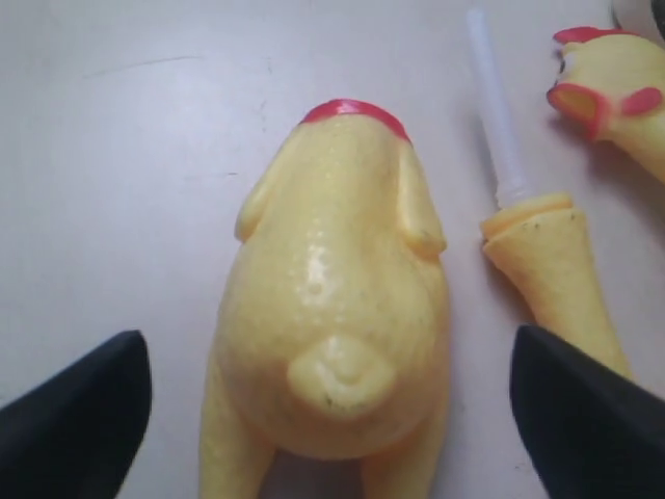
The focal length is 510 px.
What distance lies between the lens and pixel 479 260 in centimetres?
22.3

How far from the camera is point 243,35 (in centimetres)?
26.2

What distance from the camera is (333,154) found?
0.540 ft

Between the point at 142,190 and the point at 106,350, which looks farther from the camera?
the point at 142,190

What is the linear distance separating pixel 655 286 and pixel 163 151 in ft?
0.738

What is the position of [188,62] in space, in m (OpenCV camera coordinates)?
(-0.070, -0.081, 0.253)

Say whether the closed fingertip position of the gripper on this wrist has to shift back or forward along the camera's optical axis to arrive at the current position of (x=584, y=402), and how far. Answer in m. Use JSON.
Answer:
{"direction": "back", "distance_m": 0.030}

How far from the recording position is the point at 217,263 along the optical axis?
0.707ft

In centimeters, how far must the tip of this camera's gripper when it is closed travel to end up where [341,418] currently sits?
1.6

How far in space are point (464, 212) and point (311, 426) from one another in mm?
132

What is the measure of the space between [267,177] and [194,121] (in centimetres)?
8.5

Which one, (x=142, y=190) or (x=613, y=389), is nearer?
(x=613, y=389)

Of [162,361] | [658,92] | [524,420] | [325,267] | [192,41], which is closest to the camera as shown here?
[524,420]

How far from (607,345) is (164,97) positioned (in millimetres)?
214

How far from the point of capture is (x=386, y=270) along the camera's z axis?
14.4cm

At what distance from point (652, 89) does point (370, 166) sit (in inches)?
5.66

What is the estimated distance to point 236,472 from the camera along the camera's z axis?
0.162 meters

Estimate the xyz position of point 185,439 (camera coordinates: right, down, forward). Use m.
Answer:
(-0.053, 0.078, 0.189)

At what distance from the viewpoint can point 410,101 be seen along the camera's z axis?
9.97 inches

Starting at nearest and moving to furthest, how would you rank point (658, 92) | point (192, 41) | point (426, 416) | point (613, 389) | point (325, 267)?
1. point (613, 389)
2. point (325, 267)
3. point (426, 416)
4. point (658, 92)
5. point (192, 41)

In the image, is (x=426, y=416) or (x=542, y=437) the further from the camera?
(x=426, y=416)

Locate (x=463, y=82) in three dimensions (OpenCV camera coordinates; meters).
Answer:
(0.067, -0.073, 0.260)

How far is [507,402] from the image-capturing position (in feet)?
0.660

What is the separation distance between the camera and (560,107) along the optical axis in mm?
255

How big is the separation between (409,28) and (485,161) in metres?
0.085

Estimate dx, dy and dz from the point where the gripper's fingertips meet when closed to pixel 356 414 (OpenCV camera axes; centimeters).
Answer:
(0.5, 1.3, 0.8)

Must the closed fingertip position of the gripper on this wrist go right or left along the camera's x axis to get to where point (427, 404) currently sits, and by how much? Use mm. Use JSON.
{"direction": "right", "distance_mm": 26}
